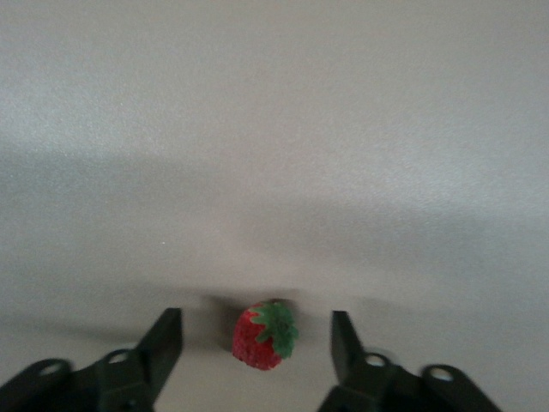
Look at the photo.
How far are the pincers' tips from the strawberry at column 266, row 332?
0.3 inches.
